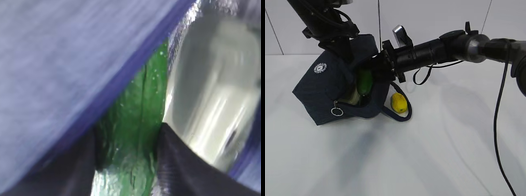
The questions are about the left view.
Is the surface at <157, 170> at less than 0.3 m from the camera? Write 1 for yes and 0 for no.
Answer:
1
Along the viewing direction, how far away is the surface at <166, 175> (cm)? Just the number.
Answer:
9.7
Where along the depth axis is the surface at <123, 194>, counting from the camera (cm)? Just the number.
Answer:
11.3
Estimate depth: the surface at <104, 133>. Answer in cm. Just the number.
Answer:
10.2
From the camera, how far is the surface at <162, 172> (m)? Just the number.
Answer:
0.105
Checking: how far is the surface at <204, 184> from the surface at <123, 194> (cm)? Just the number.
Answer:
5.8
